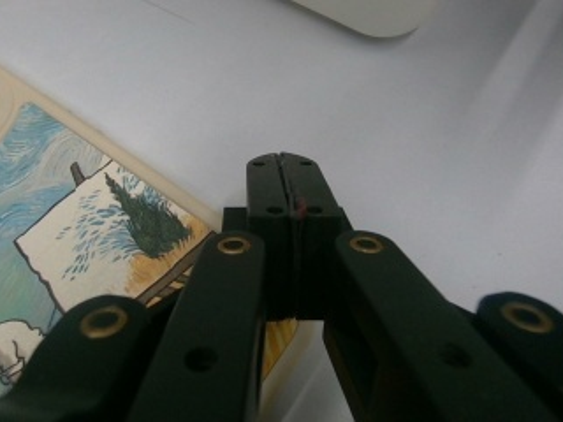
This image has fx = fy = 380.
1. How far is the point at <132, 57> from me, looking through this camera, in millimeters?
147 mm
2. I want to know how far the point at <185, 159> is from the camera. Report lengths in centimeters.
12.9 cm
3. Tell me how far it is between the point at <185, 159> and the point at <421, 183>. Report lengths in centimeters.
7.8 cm
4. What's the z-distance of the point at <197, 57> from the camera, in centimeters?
14.7 cm
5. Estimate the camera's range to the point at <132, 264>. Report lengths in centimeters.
11.3 cm
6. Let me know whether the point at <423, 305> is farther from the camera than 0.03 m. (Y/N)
Y
